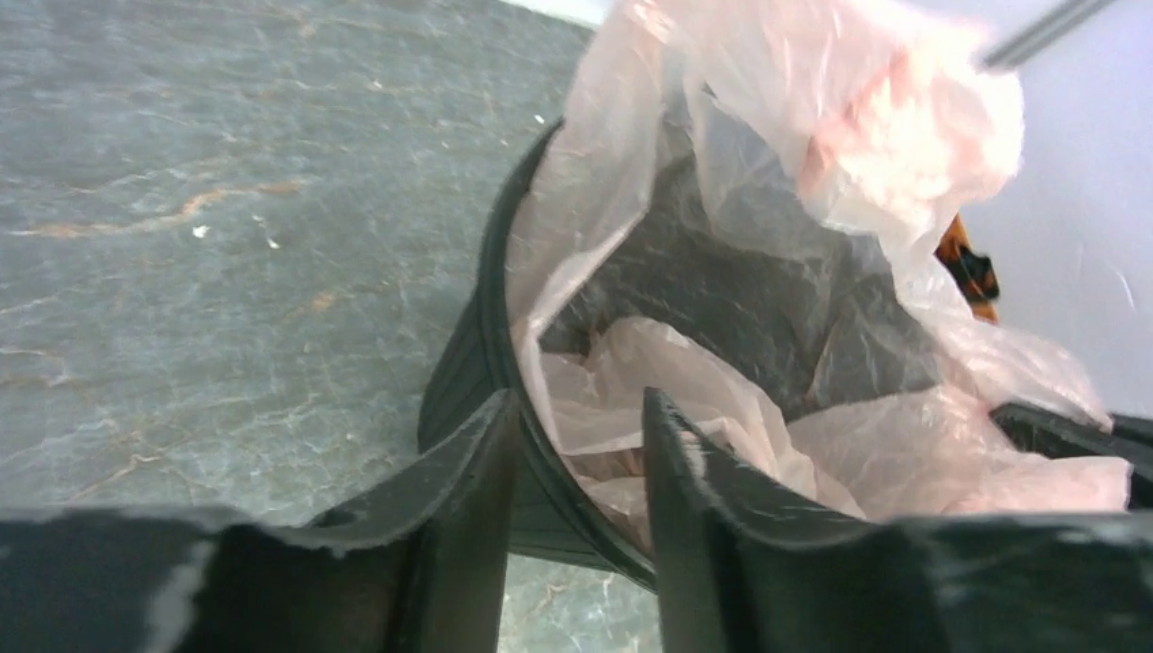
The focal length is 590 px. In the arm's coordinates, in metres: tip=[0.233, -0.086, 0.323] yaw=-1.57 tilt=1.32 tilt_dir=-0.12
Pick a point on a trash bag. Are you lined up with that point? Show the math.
Trash bag: pixel (774, 285)
Going straight down, the gripper lands at: (392, 517)
Gap right in the image ≈ 0.158 m
Gap up in the image ≈ 0.108 m
Image right, in the arm's axes = (cos(yaw), sin(yaw)) = (cos(-1.57), sin(-1.57)) = (0.001, -1.000)
Image up, in the arm's axes = (-sin(yaw), cos(yaw)) = (1.000, 0.001)
Move = gap right * image right + gap up * image up = 0.158 * (0.001, -1.000) + 0.108 * (1.000, 0.001) = (0.108, -0.158) m
Goal = tip + move = (0.233, -0.086) + (0.108, -0.158) = (0.341, -0.244) m
Distance to move = sqrt(0.108^2 + (-0.158)^2) = 0.191 m
Lined up (within 0.02 m)? 0.191 >= 0.02, so no
